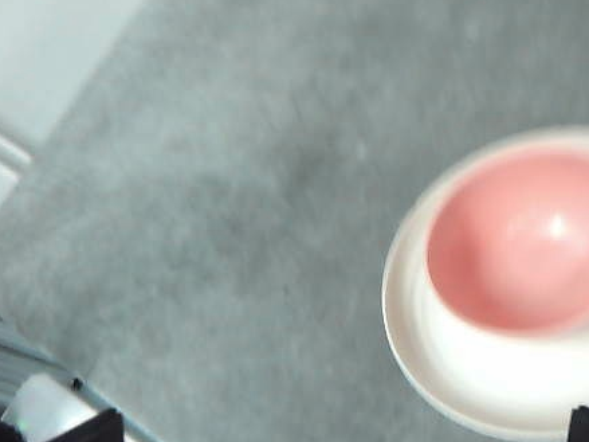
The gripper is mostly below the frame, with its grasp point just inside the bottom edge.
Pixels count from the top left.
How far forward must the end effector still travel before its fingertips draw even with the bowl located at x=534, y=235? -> 28.0 cm
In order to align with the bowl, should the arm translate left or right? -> right
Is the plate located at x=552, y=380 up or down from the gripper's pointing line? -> down
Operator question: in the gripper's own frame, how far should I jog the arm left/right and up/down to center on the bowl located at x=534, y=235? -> right by 12.4 cm, then down by 4.5 cm
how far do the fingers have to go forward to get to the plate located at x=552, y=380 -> 20.4 cm
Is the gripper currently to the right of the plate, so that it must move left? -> nope
